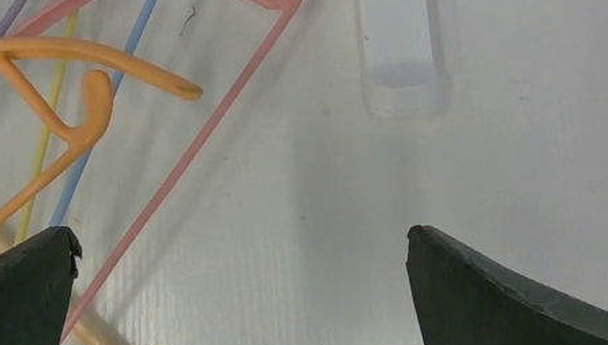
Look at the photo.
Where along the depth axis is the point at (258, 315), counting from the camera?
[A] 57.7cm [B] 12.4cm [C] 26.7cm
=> C
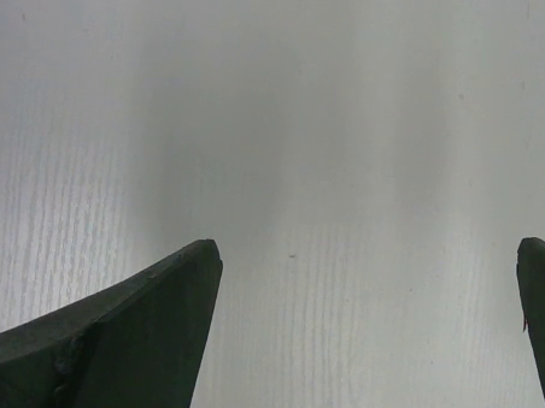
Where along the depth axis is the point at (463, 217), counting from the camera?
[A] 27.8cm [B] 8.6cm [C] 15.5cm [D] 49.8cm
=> A
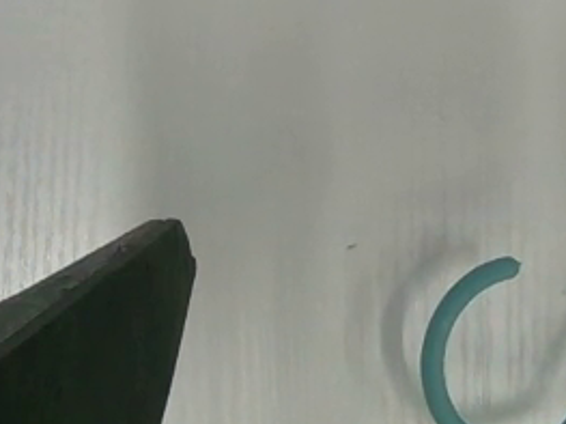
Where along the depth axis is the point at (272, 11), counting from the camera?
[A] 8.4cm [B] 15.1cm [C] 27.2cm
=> C
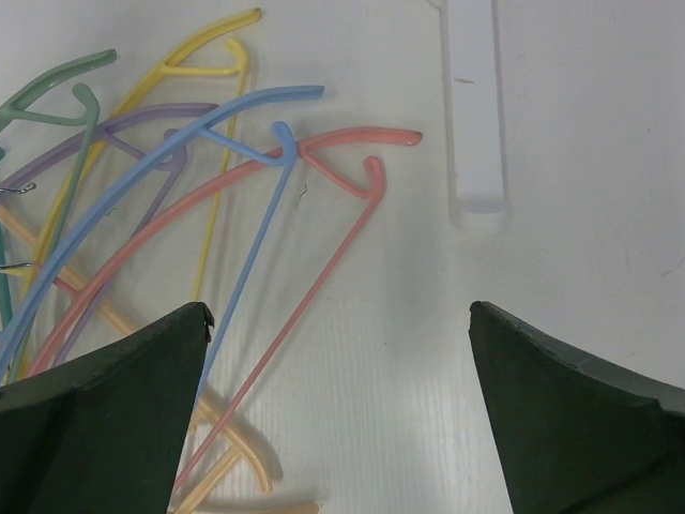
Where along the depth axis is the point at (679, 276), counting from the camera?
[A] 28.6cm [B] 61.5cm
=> A
